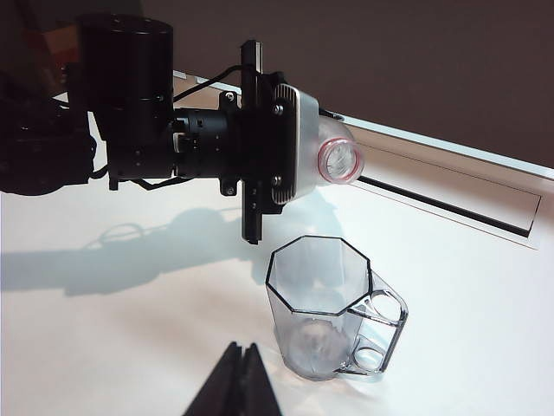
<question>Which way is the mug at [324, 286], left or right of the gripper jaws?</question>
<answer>right</answer>
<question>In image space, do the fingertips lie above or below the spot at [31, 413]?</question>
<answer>above</answer>
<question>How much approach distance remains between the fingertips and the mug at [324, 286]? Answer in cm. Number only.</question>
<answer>20.5</answer>
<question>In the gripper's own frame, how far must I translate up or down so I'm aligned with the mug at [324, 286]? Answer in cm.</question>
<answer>16.6 down</answer>
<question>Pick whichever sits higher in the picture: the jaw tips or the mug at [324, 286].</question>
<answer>the mug at [324, 286]</answer>
